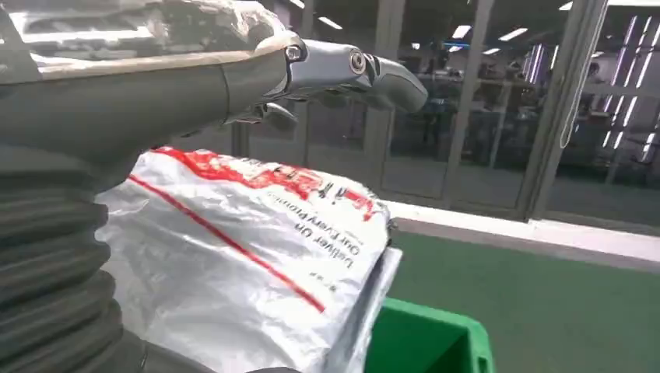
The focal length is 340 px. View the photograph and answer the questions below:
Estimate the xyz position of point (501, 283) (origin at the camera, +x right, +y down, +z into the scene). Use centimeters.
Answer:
(31.5, 17.3, 61.3)

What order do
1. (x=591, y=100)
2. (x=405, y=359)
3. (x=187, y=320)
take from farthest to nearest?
1. (x=591, y=100)
2. (x=405, y=359)
3. (x=187, y=320)

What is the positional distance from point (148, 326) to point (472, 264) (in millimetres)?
623

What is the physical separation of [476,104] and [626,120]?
114.2cm

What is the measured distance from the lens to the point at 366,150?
3.102 m

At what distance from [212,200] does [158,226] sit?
3.6 cm

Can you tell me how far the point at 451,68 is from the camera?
9.181 ft

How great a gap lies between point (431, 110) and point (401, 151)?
0.438 m

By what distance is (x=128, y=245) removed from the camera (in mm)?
211

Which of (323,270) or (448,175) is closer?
(323,270)

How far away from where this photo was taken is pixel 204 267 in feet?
0.659

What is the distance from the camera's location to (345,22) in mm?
2838

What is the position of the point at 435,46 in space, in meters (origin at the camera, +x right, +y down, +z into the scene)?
(0.877, -1.175, 2.773)

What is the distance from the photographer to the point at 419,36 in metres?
2.778

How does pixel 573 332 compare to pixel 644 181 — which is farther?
pixel 644 181

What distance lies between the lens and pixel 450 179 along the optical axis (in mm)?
3035

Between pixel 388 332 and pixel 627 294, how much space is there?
572mm

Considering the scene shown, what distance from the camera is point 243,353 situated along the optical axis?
18.1cm

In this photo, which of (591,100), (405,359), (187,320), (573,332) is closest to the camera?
(187,320)

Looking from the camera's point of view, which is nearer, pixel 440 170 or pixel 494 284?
pixel 494 284

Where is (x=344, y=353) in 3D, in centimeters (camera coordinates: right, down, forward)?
(1.0, 10.6, 21.7)

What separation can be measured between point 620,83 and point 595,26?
2.200ft

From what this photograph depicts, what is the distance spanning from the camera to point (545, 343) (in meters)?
0.468
